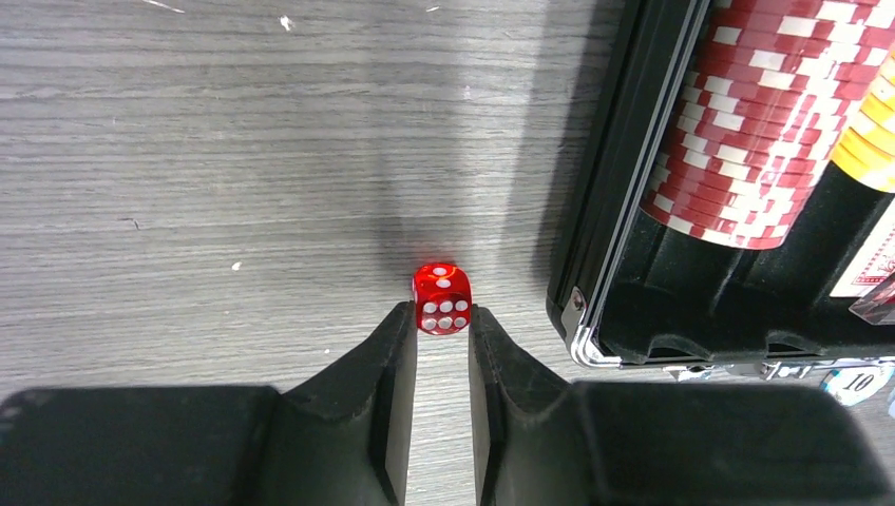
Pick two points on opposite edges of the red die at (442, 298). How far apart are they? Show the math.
True span: about 2.3 cm
Opposite edges: (438, 264), (447, 333)
Apparent span = sqrt((447 - 438)^2 + (333 - 264)^2) = 70 px
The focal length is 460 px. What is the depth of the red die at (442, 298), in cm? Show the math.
Distance = focal length * true span / apparent span = 460 * 2.3 / 70 = 15.1 cm
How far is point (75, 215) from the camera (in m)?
0.126
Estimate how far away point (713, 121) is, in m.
0.105
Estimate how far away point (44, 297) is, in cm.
13.7
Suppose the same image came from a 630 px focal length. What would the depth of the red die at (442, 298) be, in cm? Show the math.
Distance = focal length * true span / apparent span = 630 * 2.3 / 70 = 20.7 cm
